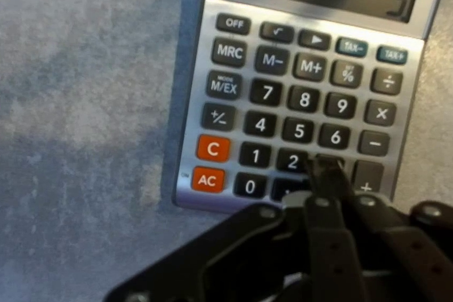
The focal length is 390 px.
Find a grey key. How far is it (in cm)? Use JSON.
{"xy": [218, 112], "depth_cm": 17.2}
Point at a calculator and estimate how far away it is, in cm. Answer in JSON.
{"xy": [318, 14], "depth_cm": 17.0}
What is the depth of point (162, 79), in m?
0.18
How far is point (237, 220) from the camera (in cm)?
11.6
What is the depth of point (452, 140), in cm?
20.0
